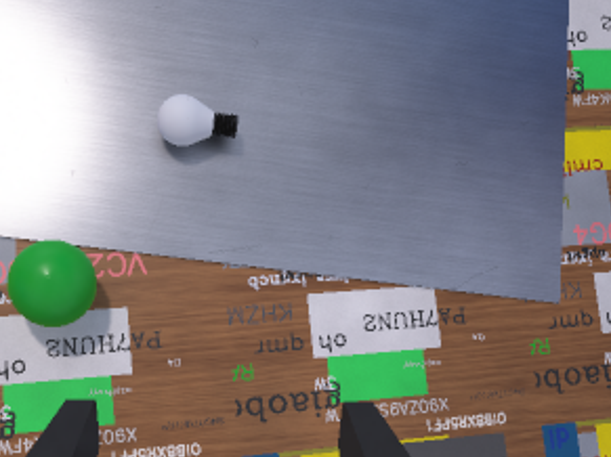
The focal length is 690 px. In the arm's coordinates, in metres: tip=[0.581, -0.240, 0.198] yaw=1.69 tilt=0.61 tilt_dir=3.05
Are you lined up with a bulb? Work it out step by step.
Bulb: at (192, 120)
Spot straight below the gripper: (156, 398)
Offset right in the image: about 0.015 m
Offset up in the image: about 0.131 m
Image right, in the arm's axes = (cos(yaw), sin(yaw)) = (cos(1.69), sin(1.69)) = (-0.119, 0.993)
Image up, in the arm's axes = (-sin(yaw), cos(yaw)) = (-0.993, -0.119)
Move = offset right * image right + offset up * image up = 0.015 * (-0.119, 0.993) + 0.131 * (-0.993, -0.119) = (-0.132, -0.001) m
Target = tip + move = (0.581, -0.240) + (-0.132, -0.001) = (0.449, -0.241) m
Length of the move = sqrt((-0.132)^2 + (-0.001)^2) = 0.132 m
Lined up (within 0.02 m)? 0.132 >= 0.02, so no
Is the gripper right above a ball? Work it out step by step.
Ball: at (51, 284)
Spot straight below the gripper: (156, 398)
Offset right in the image: about -0.046 m
Offset up in the image: about 0.050 m
Image right, in the arm's axes = (cos(yaw), sin(yaw)) = (cos(1.69), sin(1.69)) = (-0.119, 0.993)
Image up, in the arm's axes = (-sin(yaw), cos(yaw)) = (-0.993, -0.119)
Move = offset right * image right + offset up * image up = -0.046 * (-0.119, 0.993) + 0.050 * (-0.993, -0.119) = (-0.044, -0.052) m
Target = tip + move = (0.581, -0.240) + (-0.044, -0.052) = (0.537, -0.292) m
Length of the move = sqrt((-0.044)^2 + (-0.052)^2) = 0.068 m
Lined up (within 0.02 m)? 0.068 >= 0.02, so no
